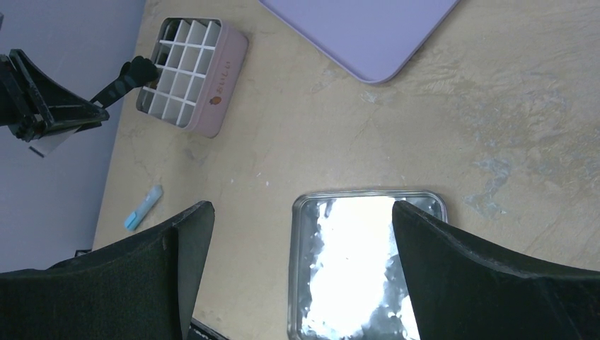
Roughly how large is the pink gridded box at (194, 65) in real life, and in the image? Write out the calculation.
Real span ≈ 18.2 cm
Endpoints: (175, 125), (210, 19)
Span in pixels = √((210 - 175)² + (125 - 19)²) = 112 px
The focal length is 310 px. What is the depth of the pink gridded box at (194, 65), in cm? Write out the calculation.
Distance from the camera = focal length · real span / span in pixels = 310 · 18.2 / 112 = 50.4 cm
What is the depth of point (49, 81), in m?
0.399
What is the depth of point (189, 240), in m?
0.116
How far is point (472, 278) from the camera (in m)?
0.079
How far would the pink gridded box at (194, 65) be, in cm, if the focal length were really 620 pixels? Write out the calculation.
Distance from the camera = focal length · real span / span in pixels = 620 · 18.2 / 112 = 100.8 cm
